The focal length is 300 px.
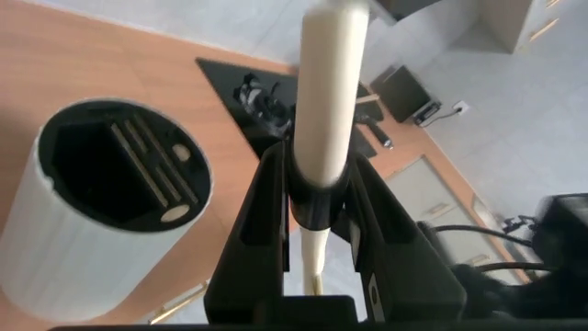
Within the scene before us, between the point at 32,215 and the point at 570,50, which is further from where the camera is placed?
the point at 570,50

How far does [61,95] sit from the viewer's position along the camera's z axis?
1.491ft

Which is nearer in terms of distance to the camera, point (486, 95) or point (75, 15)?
point (75, 15)

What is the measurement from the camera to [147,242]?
0.755ft

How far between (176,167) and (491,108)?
2.202 metres

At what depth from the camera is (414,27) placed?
59.32 inches

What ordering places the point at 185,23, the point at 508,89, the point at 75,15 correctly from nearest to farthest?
the point at 75,15
the point at 185,23
the point at 508,89

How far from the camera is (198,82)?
729 millimetres

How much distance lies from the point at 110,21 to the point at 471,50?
206.5 cm

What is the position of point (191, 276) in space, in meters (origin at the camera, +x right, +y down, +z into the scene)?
(-0.148, 0.156, 0.437)

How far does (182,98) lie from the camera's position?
651 mm

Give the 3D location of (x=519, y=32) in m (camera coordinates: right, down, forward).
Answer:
(1.127, -0.680, 1.464)

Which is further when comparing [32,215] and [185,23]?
[185,23]

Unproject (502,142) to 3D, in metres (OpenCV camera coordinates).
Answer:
(1.364, -0.173, 1.926)

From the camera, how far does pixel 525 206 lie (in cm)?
186.7

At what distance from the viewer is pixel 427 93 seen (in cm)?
171.2

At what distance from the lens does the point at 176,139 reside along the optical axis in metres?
0.291

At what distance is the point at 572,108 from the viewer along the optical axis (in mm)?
1634

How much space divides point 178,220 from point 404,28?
155.4cm

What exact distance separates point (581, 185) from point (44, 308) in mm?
2415

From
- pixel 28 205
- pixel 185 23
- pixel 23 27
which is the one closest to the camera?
pixel 28 205

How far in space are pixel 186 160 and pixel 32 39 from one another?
1.366 ft

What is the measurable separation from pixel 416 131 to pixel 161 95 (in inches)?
64.59
